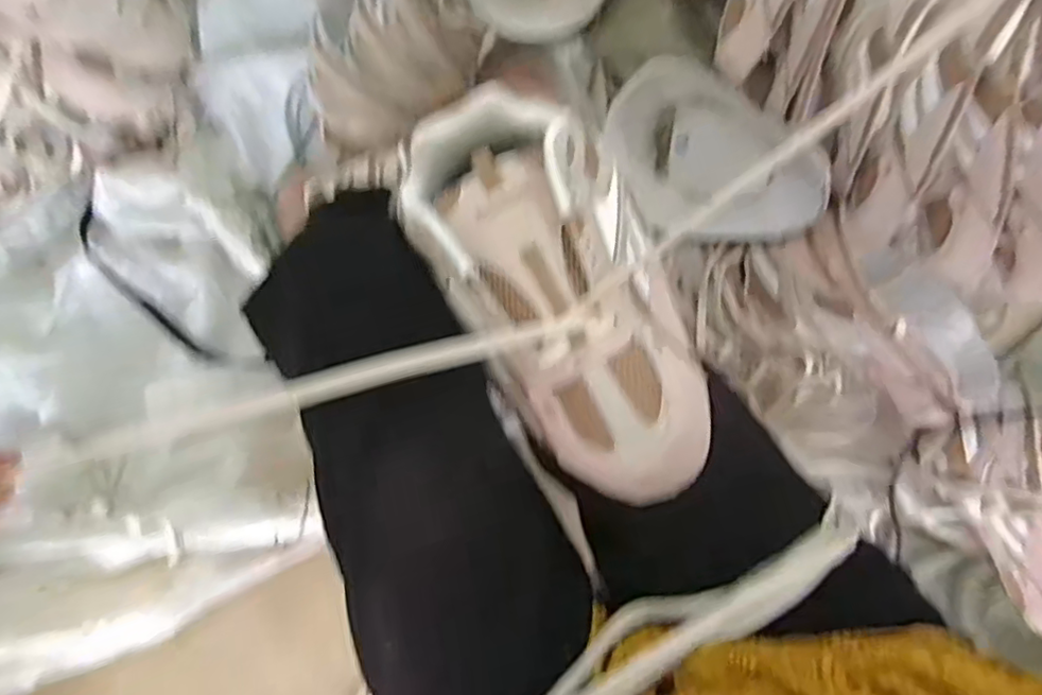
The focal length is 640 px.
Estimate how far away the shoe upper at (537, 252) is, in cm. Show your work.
Opposite edges: (449, 107), (681, 492)
True size ≈ 25.7 cm
Apparent size = √((681 - 449)² + (492 - 107)²) = 449 px
Distance from the camera = focal length · true size / apparent size = 640 · 25.7 / 449 = 36.6 cm
